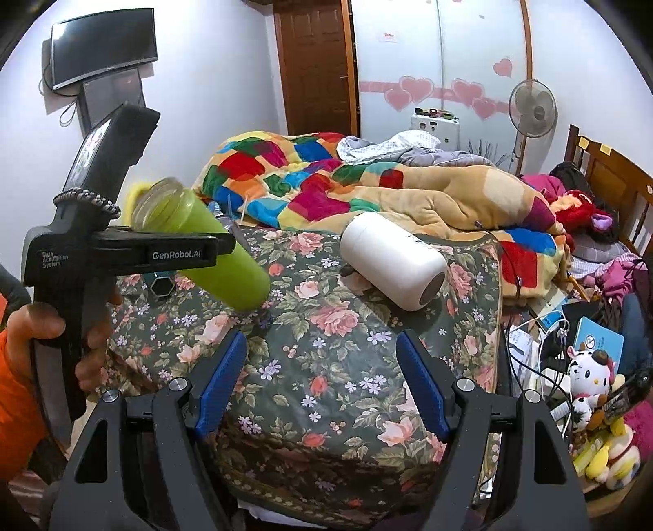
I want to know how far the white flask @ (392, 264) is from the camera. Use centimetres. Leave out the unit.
28.0
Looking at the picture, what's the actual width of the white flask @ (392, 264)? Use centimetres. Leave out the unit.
7.9
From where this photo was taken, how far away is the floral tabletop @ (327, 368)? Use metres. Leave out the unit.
0.270
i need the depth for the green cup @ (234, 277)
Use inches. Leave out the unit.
9.2
